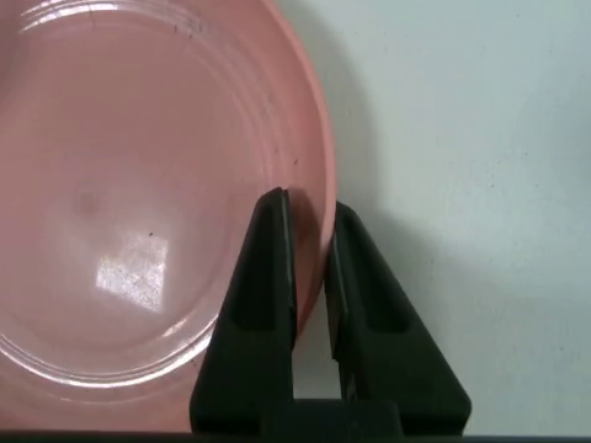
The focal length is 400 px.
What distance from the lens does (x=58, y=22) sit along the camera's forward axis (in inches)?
5.86

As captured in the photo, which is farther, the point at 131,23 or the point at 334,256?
the point at 131,23

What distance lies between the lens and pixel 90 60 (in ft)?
0.485

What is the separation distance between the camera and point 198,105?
0.469 feet

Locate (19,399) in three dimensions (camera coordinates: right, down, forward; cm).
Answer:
(-10.0, 6.5, 13.9)

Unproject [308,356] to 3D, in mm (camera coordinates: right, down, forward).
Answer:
(4, 45, 134)

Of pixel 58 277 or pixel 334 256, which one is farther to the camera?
pixel 58 277

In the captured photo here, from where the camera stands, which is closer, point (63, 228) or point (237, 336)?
point (237, 336)

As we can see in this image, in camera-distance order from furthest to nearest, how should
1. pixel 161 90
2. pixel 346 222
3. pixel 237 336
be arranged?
pixel 161 90, pixel 346 222, pixel 237 336

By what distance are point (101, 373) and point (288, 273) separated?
0.311 ft

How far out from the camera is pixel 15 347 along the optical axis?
0.145m

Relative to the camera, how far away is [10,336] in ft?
0.478

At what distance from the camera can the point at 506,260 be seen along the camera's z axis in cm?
13.6

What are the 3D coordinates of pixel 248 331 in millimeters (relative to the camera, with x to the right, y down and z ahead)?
(-10, 22, 81)

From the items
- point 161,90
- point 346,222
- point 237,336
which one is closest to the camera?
point 237,336

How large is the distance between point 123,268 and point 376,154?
0.099 m

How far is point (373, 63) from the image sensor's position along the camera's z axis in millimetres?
143

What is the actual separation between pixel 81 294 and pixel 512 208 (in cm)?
15.5

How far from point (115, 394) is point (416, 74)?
15.7 cm

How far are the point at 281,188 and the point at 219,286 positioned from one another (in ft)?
0.143

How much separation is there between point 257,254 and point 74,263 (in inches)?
3.40

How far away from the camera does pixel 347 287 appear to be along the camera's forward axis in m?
0.091

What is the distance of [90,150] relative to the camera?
14.7 centimetres
